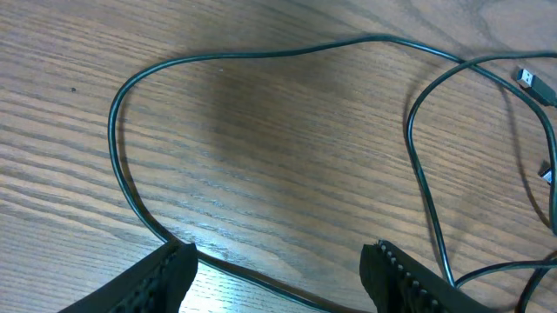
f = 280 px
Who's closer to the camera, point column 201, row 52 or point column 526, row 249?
From the camera's viewpoint, the closer of point column 201, row 52 and point column 526, row 249 is point column 201, row 52.

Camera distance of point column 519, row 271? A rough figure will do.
Point column 519, row 271 sits 242 millimeters from the camera.

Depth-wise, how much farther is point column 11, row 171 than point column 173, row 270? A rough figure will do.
The offset in depth of point column 11, row 171 relative to point column 173, row 270 is 97 millimeters.

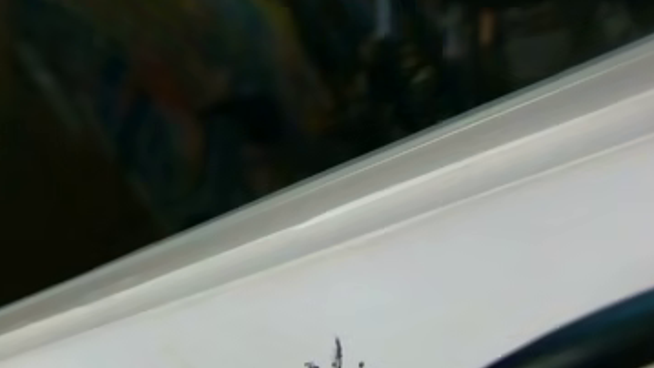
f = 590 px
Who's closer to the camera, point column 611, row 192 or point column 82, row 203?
From the camera's viewpoint, the closer of point column 611, row 192 and point column 82, row 203 is point column 611, row 192.

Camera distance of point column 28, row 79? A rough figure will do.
Point column 28, row 79 sits 1259 millimeters from the camera.

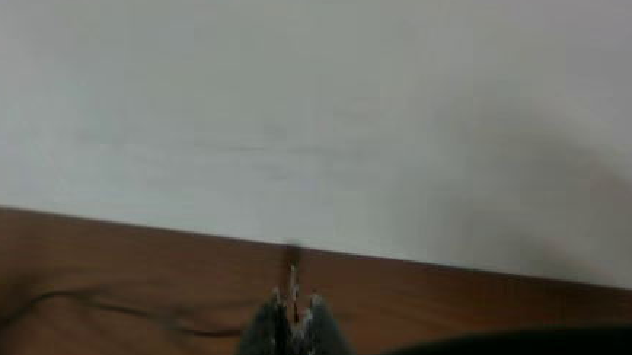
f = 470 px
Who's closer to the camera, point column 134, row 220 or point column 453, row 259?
From the camera's viewpoint, the closer of point column 134, row 220 and point column 453, row 259 is point column 453, row 259.

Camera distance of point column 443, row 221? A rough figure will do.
Point column 443, row 221 sits 406 millimeters from the camera.

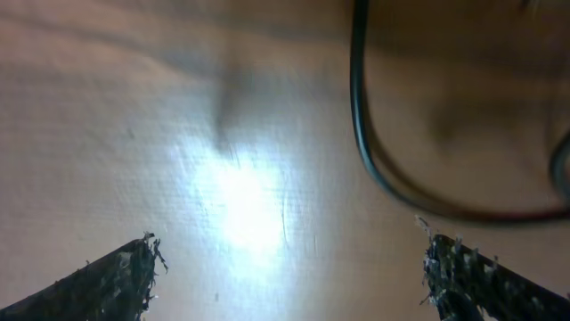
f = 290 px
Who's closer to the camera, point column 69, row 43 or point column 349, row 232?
From the camera's viewpoint, the closer of point column 69, row 43 and point column 349, row 232 is point column 69, row 43.

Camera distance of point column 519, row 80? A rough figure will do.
Point column 519, row 80 sits 112 millimeters from the camera.

